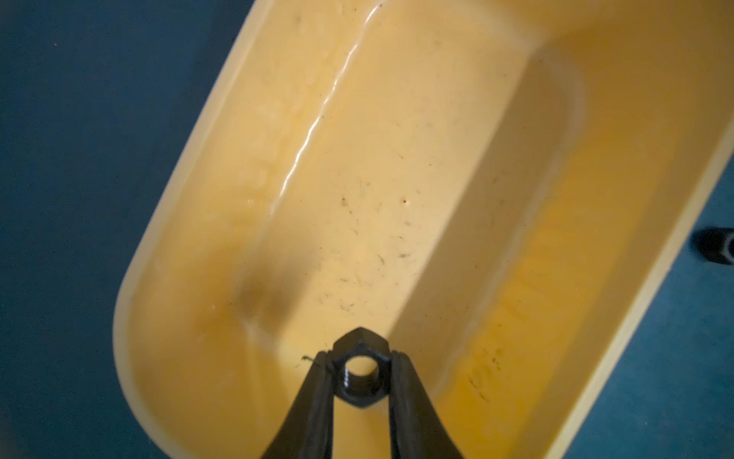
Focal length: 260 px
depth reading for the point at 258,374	14.2 cm
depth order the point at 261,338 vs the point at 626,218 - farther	the point at 261,338
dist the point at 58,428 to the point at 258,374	13.5 cm
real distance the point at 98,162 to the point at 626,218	26.5 cm
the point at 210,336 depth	13.3 cm
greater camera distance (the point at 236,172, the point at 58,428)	the point at 58,428
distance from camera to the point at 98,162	15.0 cm
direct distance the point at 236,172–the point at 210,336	8.1 cm
